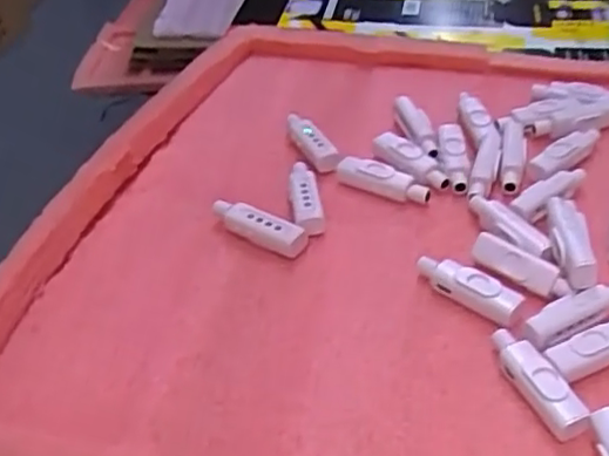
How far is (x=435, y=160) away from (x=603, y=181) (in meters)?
0.10

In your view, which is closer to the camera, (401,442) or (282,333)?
(401,442)

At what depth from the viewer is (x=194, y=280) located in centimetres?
37.8

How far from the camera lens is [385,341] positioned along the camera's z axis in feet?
1.10

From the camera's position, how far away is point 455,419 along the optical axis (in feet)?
0.97

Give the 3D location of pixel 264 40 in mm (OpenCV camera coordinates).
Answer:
(-29, -138, 553)

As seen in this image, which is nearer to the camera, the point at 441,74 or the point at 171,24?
the point at 441,74

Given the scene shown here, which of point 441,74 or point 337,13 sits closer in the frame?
point 441,74

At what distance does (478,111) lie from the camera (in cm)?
46.3

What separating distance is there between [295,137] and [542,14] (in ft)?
1.03

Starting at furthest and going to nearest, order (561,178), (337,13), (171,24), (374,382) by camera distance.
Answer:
(171,24)
(337,13)
(561,178)
(374,382)

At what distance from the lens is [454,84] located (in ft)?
1.78

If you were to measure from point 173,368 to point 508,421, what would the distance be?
0.15 metres

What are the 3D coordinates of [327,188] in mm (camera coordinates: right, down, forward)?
(14, -23, 430)

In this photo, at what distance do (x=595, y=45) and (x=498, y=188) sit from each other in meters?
0.27

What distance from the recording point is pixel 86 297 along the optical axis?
375 millimetres

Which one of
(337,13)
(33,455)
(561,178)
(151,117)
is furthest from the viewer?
(337,13)

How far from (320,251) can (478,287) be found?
0.09 m

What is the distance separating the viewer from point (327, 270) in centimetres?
37.6

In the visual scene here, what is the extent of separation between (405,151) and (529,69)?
0.15 metres

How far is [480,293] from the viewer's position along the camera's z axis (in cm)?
33.8

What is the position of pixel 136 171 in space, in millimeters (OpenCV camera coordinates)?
(-99, -33, 453)

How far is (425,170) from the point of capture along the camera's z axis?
0.42m
